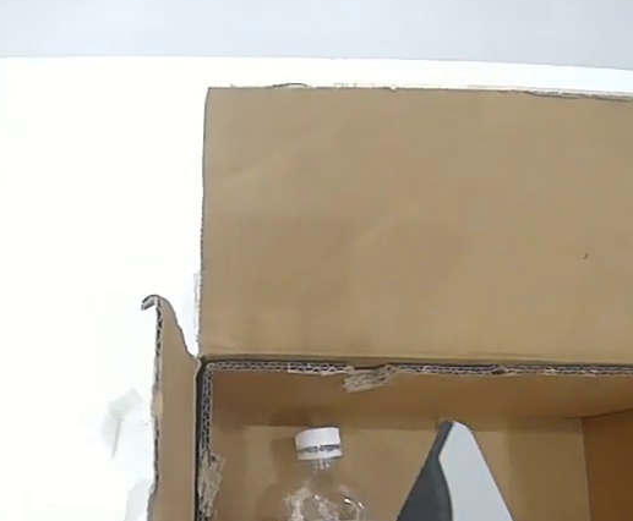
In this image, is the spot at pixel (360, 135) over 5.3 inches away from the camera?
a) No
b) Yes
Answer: b
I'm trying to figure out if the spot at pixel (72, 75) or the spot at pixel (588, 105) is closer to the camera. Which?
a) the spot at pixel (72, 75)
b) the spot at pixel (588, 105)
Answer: b
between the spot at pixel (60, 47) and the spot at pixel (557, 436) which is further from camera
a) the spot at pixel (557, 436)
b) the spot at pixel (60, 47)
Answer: b
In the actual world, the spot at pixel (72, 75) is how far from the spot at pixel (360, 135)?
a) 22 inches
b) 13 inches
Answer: b
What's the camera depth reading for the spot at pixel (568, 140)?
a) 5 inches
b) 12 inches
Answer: b
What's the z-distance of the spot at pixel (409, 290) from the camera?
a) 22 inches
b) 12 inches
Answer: b
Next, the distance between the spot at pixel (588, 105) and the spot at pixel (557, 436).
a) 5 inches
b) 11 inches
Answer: b
